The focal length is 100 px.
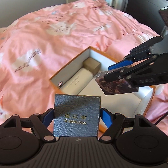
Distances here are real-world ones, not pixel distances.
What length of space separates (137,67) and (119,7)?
7.210 ft

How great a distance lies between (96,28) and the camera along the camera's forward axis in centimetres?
58.1

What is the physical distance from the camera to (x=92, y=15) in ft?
2.320

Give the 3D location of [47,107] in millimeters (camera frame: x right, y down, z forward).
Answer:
(-134, 88, 339)

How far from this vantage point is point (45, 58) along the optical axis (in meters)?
0.424

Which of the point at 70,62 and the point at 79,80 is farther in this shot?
the point at 79,80

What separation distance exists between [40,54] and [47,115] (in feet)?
1.287

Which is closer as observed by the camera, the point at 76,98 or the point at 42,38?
the point at 76,98

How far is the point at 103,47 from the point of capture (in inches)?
18.82

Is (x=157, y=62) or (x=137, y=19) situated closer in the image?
(x=157, y=62)

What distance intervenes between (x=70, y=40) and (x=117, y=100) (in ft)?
1.277

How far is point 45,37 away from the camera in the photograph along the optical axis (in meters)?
0.460

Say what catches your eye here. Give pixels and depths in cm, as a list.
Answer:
- pink printed quilt [31, 45]: 40.9 cm
- small tan box [92, 64]: 38.8 cm
- white packet [76, 80]: 38.3 cm
- open orange box [56, 74]: 30.0 cm

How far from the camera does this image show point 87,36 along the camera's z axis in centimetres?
51.6

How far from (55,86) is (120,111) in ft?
0.840

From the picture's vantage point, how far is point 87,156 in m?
0.043

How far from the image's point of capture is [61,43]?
1.625ft

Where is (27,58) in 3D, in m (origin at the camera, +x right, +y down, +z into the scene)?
(-0.268, -0.127, 0.405)
